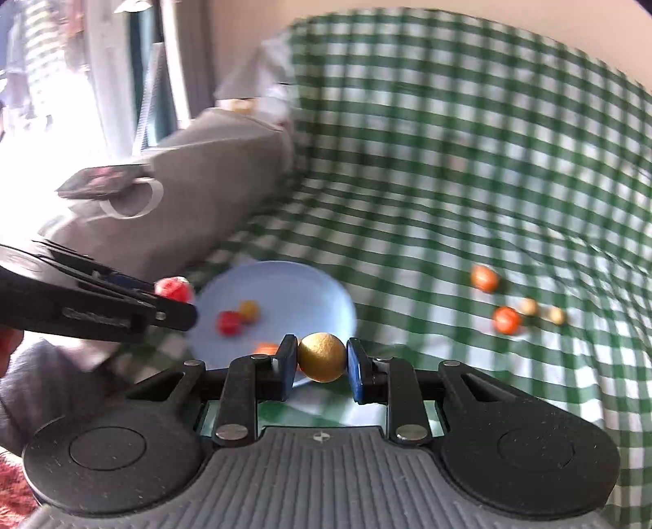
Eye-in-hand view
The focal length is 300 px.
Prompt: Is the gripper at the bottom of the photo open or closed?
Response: It is closed around a round, golden-tan object held between its fingertips.

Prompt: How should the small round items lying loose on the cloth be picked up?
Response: Grip them gently from both sides, since they look like small fruit that could roll away or be squashed.

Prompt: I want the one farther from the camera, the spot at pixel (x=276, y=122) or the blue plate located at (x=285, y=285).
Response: the spot at pixel (x=276, y=122)

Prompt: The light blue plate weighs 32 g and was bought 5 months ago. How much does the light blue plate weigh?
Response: The light blue plate weighs 32 g.

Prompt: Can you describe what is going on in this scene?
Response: A gripper in the foreground holds a round golden-tan item near a light blue plate that has a few small red, orange and yellow round items on it. A second dark gripper on the left holds a red item, and more small orange and tan round items lie on a green and white checked cloth. A grey bag-like object and a bright area are in the background.

